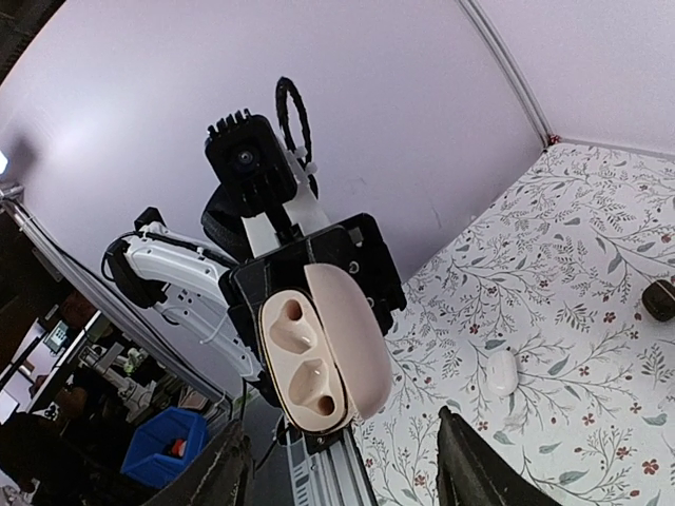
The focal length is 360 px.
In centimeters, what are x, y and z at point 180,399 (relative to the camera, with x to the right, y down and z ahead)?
(-52.8, 49.5, 105.5)

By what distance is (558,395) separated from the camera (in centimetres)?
34.1

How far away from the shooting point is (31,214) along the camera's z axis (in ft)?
1.916

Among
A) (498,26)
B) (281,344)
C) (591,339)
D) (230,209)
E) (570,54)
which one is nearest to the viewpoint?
(281,344)

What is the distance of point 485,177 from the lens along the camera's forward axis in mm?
777

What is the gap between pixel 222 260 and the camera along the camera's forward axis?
0.371m

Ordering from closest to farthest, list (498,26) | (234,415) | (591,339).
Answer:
(591,339), (498,26), (234,415)

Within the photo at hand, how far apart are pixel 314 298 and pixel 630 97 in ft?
2.239

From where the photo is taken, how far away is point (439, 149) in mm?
734

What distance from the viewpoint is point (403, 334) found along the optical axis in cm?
61.6

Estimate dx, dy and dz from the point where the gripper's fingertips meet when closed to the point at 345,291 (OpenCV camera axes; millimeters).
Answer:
(1, -40, 17)

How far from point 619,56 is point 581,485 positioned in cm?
62.2

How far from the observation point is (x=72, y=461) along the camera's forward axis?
6.548 feet

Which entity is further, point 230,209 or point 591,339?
point 591,339

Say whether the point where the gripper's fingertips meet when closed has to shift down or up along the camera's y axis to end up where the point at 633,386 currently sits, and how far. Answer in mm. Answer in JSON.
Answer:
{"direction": "down", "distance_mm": 93}

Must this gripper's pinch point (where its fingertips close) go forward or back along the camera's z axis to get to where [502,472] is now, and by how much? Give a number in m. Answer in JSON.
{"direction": "back", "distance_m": 0.033}

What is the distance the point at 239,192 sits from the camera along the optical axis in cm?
18.2

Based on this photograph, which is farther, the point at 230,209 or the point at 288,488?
the point at 288,488

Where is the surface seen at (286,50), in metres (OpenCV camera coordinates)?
(-0.100, -0.383, 0.609)

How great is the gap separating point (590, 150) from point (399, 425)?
2.099 ft

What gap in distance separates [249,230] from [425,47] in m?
0.649

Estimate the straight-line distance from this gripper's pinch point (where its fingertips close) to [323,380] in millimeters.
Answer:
19

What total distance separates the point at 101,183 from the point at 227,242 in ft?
1.736

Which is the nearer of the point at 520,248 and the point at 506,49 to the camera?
the point at 520,248

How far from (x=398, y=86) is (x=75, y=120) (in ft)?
2.179

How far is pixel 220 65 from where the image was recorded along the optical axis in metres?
0.593

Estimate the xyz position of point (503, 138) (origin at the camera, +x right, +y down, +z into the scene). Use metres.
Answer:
(0.386, -0.263, 0.757)
